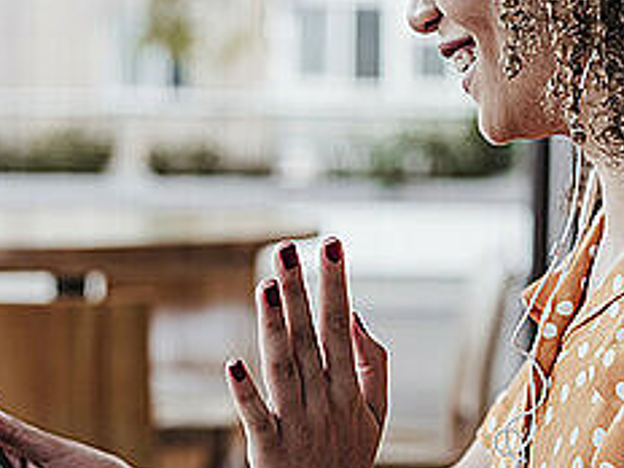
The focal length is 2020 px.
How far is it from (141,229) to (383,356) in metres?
3.41

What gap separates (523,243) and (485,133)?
5.59 meters

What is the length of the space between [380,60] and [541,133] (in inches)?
235

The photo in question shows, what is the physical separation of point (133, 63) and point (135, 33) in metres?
0.11

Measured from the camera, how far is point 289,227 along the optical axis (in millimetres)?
4837

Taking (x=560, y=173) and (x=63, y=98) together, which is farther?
(x=63, y=98)

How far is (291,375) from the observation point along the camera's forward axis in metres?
1.24

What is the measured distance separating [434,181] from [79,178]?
4.12ft

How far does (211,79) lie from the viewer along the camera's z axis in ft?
23.8

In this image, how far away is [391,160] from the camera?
6.91m

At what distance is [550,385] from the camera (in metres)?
1.35

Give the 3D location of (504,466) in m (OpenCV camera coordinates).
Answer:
(0.13, 0.16, 1.40)

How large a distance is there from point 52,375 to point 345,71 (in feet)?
14.2

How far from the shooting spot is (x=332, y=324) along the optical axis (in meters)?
1.24

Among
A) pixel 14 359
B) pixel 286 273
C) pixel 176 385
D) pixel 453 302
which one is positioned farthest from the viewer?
pixel 453 302

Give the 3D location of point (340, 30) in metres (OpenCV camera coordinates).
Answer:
(0.10, -0.73, 7.27)

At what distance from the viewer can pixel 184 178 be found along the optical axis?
7008mm

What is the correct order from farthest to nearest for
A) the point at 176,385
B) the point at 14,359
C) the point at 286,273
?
the point at 176,385, the point at 14,359, the point at 286,273

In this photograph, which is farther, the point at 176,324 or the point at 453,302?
the point at 453,302

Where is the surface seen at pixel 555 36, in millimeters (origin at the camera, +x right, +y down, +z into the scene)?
(156, -126, 1296)

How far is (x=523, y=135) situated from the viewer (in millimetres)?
1383

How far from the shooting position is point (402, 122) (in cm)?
701

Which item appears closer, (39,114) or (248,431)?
(248,431)
